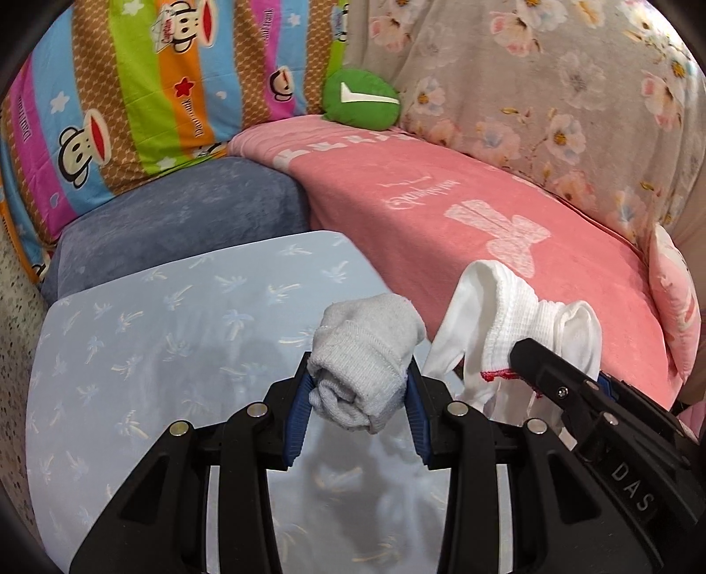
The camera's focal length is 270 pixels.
If the rule is 'grab the grey-white sock located at <366, 341> unless it is closer to the camera than the green plush', should the grey-white sock located at <366, 341> be grabbed?
No.

Compared with the grey-white sock located at <366, 341>, does the green plush need the focus ring turned more toward infinity?
Yes.

